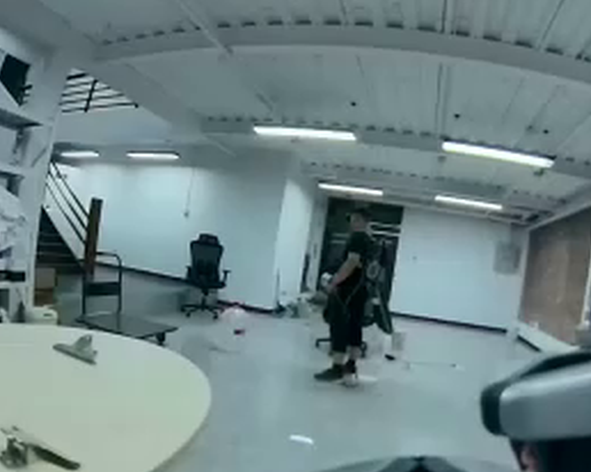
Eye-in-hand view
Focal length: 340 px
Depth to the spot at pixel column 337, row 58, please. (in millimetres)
2954
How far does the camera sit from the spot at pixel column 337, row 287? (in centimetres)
310.3
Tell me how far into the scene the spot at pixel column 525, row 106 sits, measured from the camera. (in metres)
2.711
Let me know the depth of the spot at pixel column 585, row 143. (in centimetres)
287.2
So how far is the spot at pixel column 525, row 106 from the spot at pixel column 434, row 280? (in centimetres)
288.4
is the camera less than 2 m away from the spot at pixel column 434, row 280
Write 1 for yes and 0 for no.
0
